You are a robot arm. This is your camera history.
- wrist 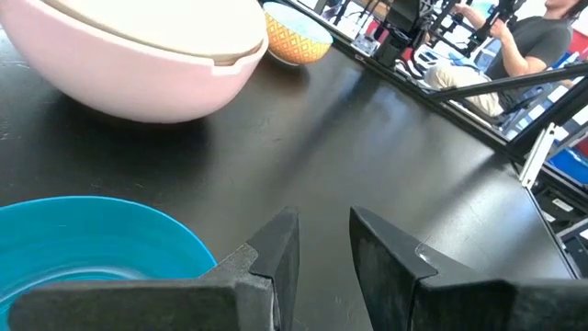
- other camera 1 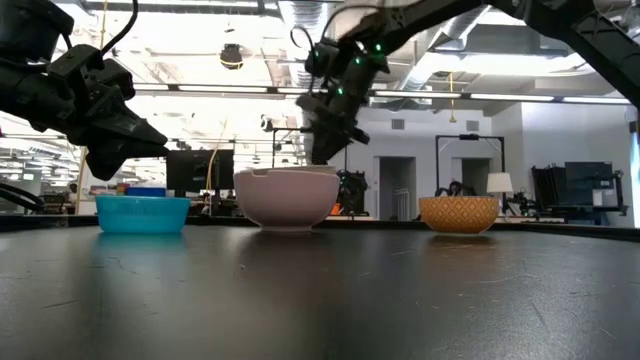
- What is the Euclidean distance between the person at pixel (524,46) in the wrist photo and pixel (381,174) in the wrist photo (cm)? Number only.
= 193.4
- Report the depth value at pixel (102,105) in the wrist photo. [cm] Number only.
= 21.2
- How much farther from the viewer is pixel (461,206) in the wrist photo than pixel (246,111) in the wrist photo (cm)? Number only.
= 7.2
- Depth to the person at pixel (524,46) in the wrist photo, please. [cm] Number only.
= 171.0
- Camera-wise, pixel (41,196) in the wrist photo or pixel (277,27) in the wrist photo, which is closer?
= pixel (41,196) in the wrist photo
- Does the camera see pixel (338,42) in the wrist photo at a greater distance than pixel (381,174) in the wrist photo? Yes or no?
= yes
